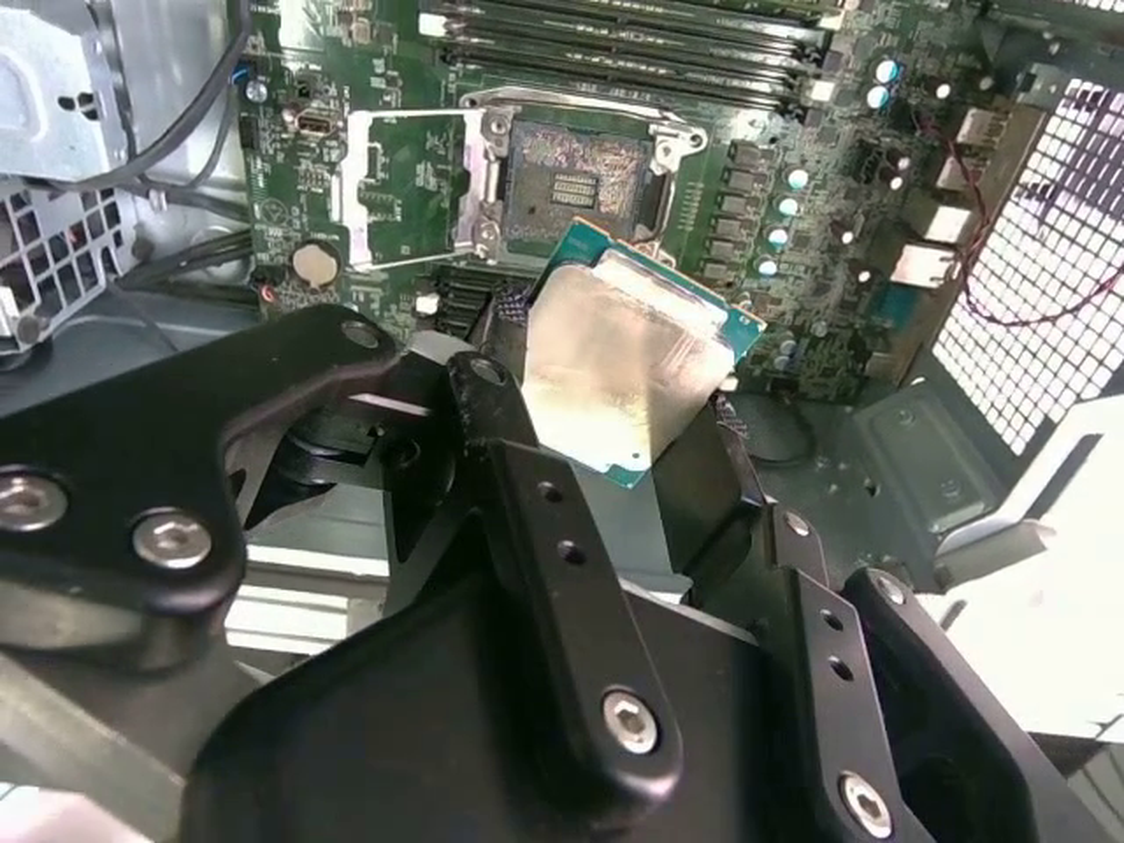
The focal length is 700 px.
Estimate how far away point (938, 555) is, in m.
0.242
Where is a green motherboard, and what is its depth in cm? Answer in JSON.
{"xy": [431, 139], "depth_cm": 29.1}
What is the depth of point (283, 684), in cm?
6.0
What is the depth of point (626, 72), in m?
0.273
